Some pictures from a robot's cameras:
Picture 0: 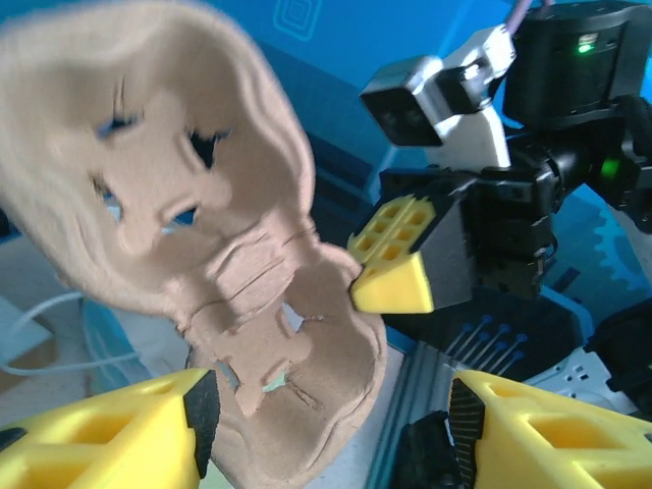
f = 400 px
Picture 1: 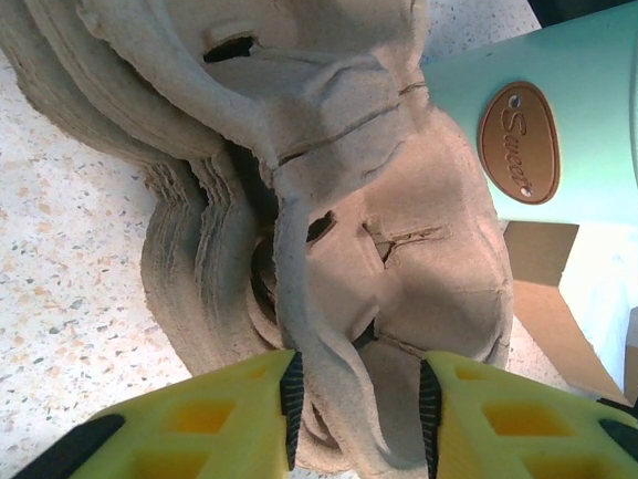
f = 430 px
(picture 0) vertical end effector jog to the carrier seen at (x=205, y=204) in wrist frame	up by 0.006 m
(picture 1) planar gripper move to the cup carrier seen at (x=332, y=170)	left by 0.007 m, up by 0.033 m
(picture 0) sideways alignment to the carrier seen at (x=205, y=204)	left by 0.059 m
